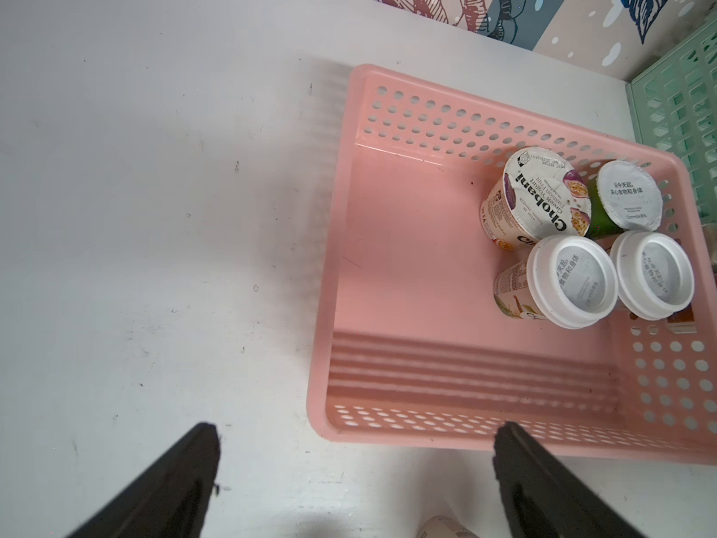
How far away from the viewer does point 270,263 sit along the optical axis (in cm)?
26.7

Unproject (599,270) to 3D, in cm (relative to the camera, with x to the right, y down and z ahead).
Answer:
(19.5, 0.1, 24.5)

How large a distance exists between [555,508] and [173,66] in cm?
39.8

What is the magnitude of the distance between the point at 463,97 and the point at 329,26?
0.664 feet

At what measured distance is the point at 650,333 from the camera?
0.293 meters

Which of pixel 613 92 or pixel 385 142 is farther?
pixel 613 92

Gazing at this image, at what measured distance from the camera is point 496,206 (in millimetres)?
288

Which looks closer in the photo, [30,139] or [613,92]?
[30,139]

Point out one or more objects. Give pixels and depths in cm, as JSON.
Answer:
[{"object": "pink basket", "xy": [397, 288], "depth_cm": 28.4}, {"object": "Chobani cup", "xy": [538, 196], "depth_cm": 27.8}]

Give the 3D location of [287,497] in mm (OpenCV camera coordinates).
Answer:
(-54, 160, 229)

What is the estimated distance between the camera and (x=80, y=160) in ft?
0.833

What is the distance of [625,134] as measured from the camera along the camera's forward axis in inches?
16.32

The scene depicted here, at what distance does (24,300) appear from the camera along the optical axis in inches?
8.77

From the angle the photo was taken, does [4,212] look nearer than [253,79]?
Yes

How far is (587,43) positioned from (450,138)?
1.016 feet

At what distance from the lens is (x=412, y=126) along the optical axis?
0.284 m

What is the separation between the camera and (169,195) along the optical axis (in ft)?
0.861

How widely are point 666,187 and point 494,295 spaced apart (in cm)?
19.1
